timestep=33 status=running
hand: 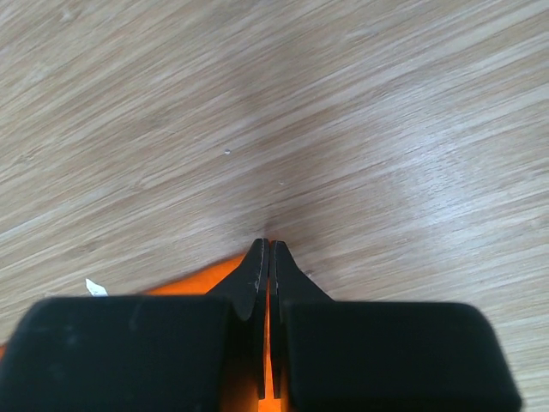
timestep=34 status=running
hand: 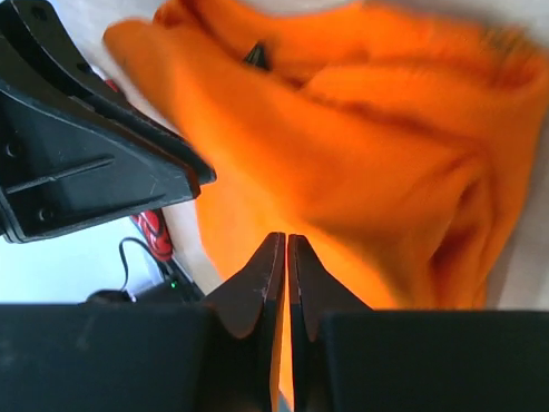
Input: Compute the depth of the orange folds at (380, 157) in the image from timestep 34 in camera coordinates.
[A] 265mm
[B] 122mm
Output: [B]
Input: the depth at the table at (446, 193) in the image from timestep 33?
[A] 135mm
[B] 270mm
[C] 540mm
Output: [A]
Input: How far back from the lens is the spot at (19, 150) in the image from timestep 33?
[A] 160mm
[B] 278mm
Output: [A]
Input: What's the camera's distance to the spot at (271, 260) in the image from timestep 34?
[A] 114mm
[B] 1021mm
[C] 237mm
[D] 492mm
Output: [A]
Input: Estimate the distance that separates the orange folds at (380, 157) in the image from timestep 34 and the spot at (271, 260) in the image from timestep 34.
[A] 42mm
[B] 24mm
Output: [A]
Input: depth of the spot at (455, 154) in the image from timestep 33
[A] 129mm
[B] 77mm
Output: [A]
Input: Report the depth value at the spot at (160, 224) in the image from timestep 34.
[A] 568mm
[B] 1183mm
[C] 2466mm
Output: [A]
